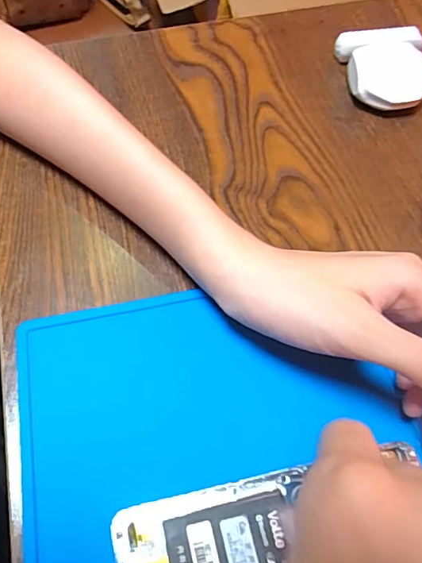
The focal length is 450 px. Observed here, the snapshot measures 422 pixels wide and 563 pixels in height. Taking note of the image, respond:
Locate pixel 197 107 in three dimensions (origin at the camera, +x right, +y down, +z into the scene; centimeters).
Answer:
(-1.1, -13.4, 33.6)

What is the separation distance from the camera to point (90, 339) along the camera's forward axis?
24.3 centimetres

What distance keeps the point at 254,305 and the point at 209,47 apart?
264 millimetres

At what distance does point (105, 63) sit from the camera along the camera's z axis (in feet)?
1.145

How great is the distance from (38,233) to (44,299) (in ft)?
0.153

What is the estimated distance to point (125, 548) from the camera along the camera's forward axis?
0.198 meters

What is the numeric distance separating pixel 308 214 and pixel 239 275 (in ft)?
0.339

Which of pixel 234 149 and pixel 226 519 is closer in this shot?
pixel 226 519

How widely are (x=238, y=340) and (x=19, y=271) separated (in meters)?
0.134

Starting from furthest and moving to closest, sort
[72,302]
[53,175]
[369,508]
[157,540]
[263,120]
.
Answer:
[263,120], [53,175], [72,302], [157,540], [369,508]

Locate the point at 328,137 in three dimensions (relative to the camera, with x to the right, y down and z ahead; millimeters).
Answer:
(83, -105, 327)

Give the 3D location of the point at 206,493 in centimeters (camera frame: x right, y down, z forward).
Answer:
(-0.3, 9.4, 21.1)

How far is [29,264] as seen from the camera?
10.26 inches

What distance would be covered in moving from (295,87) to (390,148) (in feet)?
0.282

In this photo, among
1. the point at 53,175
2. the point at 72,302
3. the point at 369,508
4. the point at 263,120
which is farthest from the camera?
the point at 263,120

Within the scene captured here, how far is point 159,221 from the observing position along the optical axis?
237mm

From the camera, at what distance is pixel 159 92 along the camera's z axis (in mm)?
338

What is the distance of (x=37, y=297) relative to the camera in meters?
0.251

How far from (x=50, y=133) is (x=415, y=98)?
0.833ft

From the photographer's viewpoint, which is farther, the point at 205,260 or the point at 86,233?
the point at 86,233

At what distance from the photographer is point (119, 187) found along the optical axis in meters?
0.245

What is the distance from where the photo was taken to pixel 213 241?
22.1 cm

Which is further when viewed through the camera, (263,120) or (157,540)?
(263,120)
